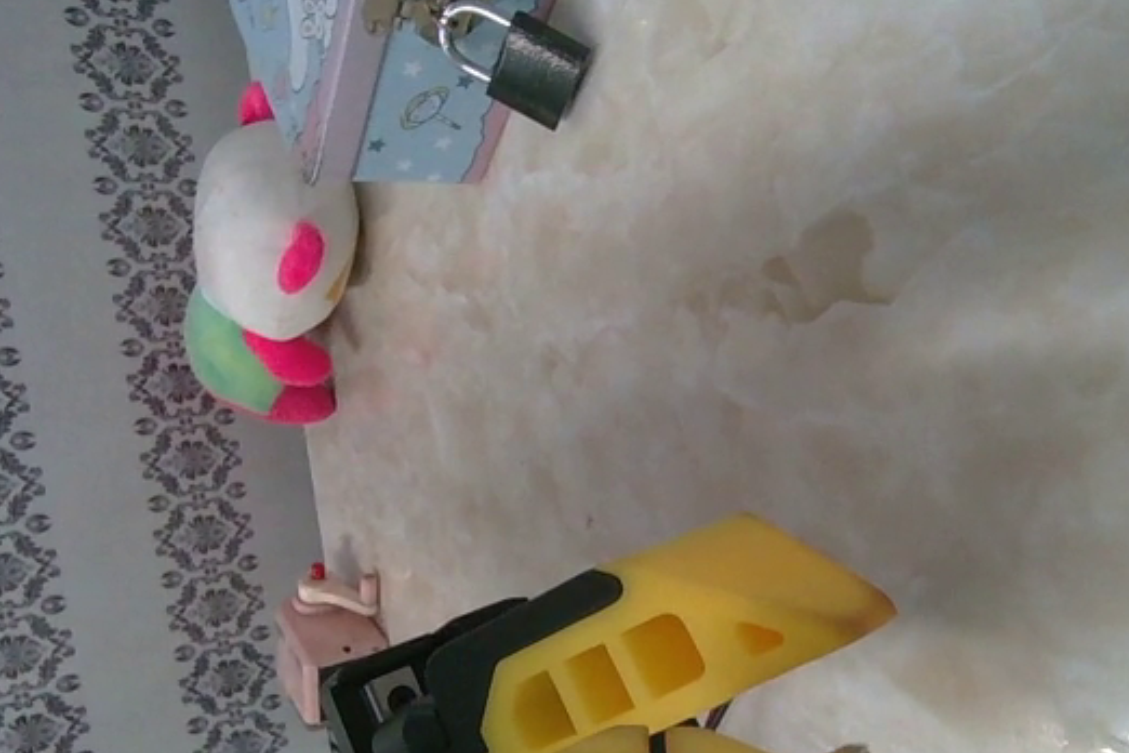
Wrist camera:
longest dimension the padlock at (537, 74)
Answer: Around 0.053m long.
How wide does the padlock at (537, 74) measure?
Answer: I'd put it at 0.030m.
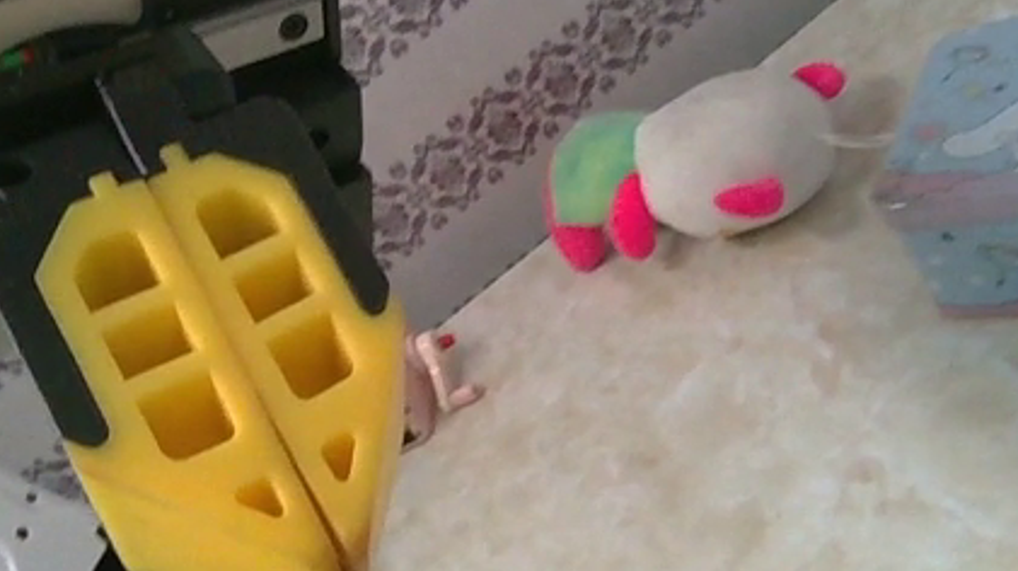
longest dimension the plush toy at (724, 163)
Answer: Around 0.185m long.
